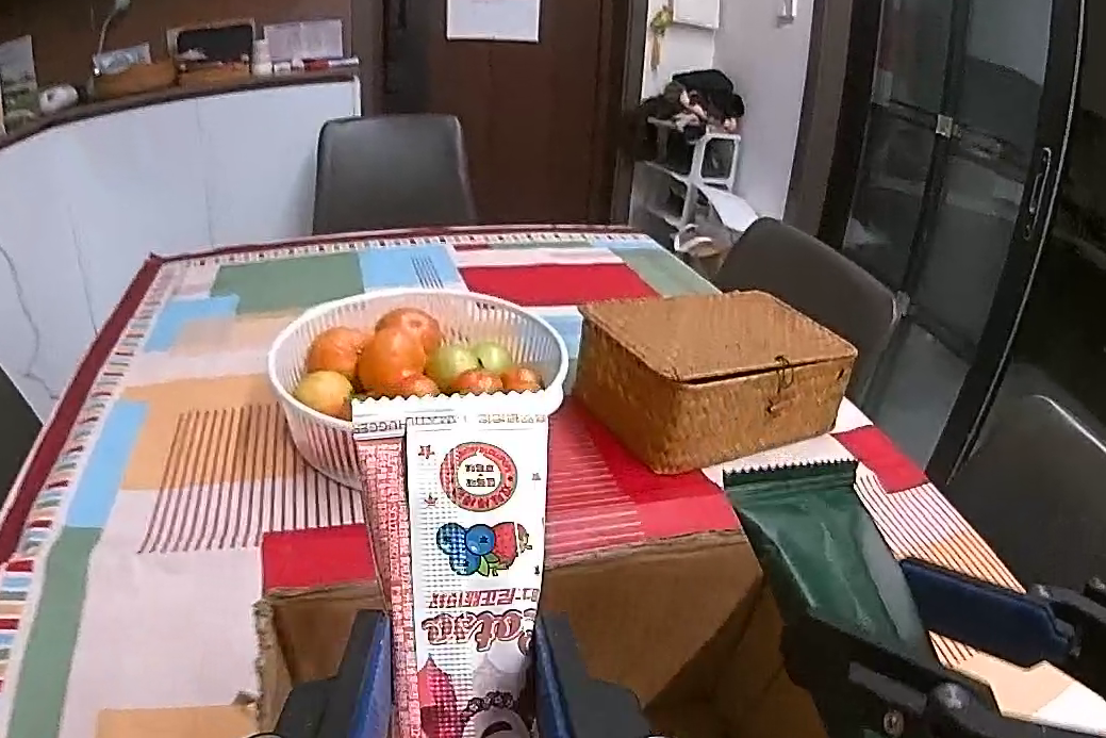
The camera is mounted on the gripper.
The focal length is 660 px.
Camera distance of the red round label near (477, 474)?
11.4 centimeters
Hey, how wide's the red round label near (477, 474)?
1.3 centimeters
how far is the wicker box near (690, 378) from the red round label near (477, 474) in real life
40.8 centimeters
